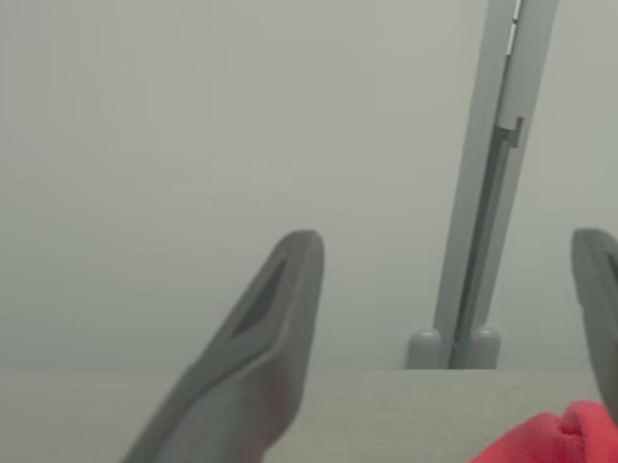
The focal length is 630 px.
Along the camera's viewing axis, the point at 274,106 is 62.6 centimeters out.
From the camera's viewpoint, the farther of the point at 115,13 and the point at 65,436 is the point at 115,13.
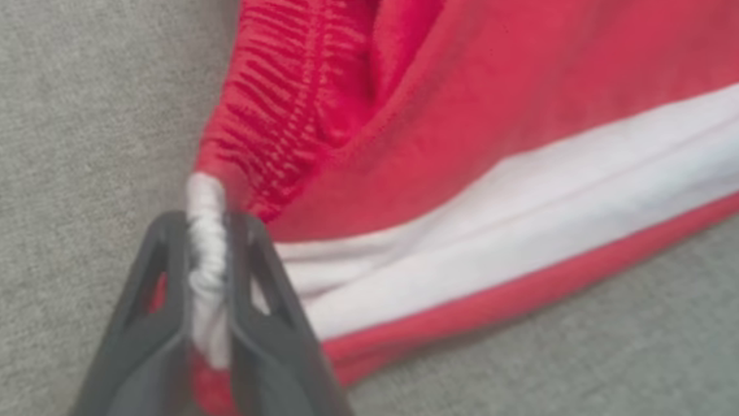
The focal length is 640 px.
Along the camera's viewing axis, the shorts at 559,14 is 13.8 centimeters out.
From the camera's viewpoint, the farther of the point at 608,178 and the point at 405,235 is the point at 608,178.
